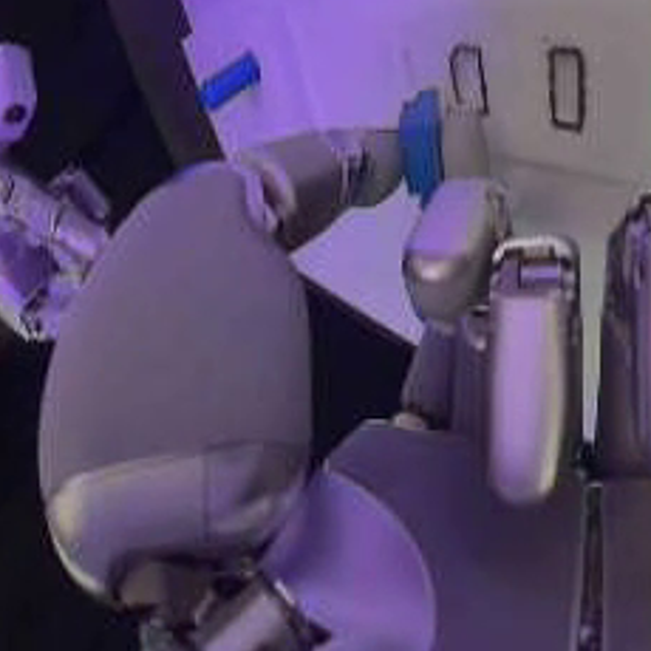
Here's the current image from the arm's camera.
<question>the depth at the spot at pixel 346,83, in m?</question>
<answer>0.181 m</answer>
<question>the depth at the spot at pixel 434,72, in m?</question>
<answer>0.136 m</answer>
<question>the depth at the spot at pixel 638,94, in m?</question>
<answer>0.084 m</answer>
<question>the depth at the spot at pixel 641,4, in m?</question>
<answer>0.067 m</answer>
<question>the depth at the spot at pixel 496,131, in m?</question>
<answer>0.130 m</answer>
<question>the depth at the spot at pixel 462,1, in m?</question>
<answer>0.109 m</answer>
